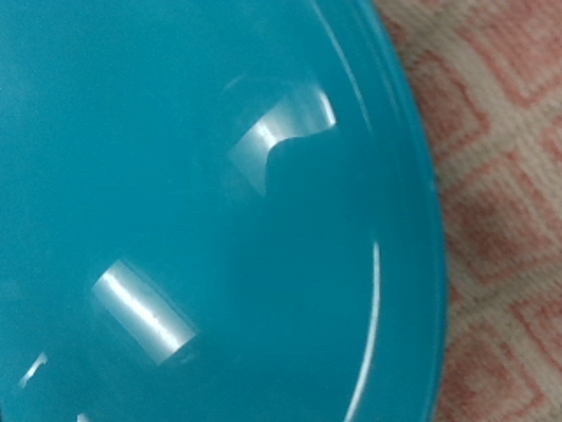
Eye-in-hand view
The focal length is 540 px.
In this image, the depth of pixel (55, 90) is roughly four inches.
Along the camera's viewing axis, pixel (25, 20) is four inches out.
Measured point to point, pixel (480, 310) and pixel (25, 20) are four inches apart.
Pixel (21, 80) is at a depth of four inches.
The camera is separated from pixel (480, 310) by four inches.
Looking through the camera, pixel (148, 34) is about four inches away.
